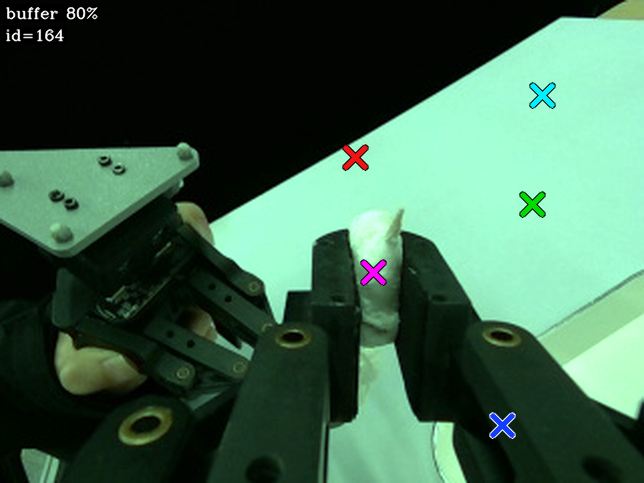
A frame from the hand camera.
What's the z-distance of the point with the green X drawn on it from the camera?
28.7 centimeters
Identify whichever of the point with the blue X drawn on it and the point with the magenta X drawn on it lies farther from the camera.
The point with the magenta X drawn on it
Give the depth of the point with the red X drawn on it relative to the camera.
45.6 centimeters
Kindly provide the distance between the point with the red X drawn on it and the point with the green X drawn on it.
20.9 centimeters
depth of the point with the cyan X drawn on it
38.2 centimeters
